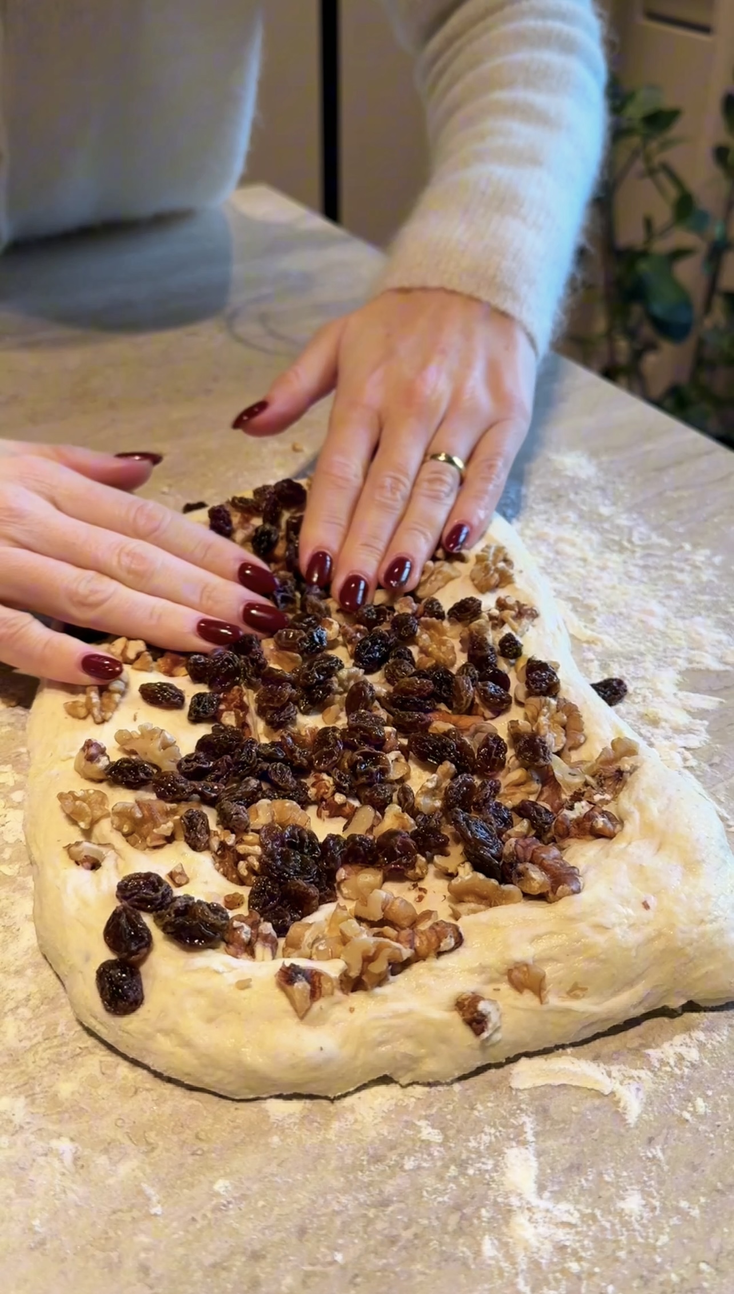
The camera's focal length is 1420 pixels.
**Question:** Is pixel 732,509 or pixel 184,1064 the nearer one?
**Answer:** Pixel 184,1064 is closer.

**Question:** Camera-to-chopped walnut at pixel 540,870 range?
**Answer:** Estimated at 37.8 centimetres.

**Question:** Estimate depth: pixel 584,795.
**Answer:** Estimated at 40.0 centimetres.

